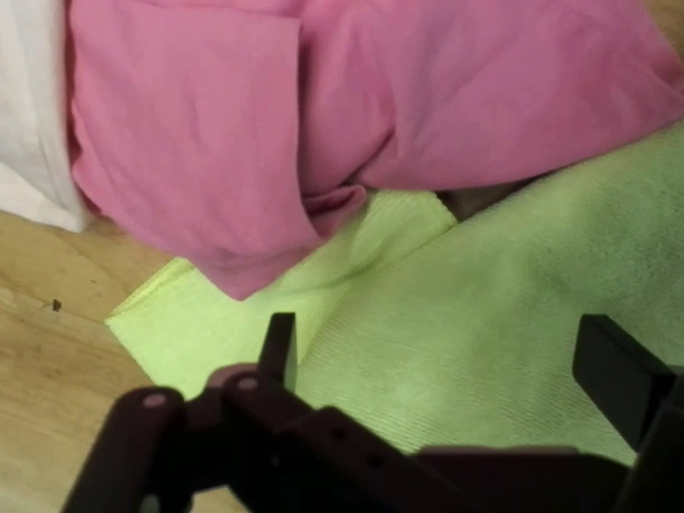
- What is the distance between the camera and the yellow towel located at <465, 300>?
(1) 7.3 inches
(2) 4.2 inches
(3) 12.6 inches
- (1) 7.3 inches
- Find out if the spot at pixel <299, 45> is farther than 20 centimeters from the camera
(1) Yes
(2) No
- (2) No
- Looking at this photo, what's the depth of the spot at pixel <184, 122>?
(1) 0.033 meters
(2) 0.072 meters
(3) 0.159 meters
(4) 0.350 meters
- (3) 0.159 meters
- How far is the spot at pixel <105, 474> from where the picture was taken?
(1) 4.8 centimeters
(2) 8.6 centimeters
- (2) 8.6 centimeters
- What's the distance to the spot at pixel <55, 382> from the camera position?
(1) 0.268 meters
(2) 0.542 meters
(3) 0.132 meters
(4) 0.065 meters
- (1) 0.268 meters
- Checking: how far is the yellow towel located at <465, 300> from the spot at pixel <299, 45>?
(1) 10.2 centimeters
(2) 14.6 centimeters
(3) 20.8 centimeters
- (1) 10.2 centimeters
